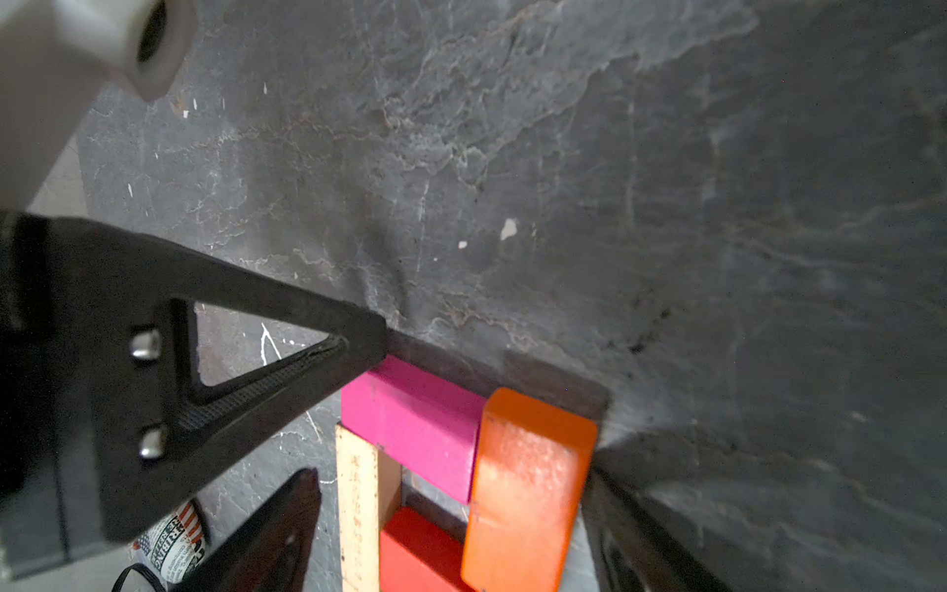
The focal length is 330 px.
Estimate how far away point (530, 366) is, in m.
0.100
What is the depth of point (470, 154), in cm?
9.9
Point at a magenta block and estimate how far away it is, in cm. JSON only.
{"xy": [406, 410], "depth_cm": 11.0}
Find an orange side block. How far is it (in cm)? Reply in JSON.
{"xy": [537, 442], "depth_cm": 8.6}
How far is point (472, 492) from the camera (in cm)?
10.1
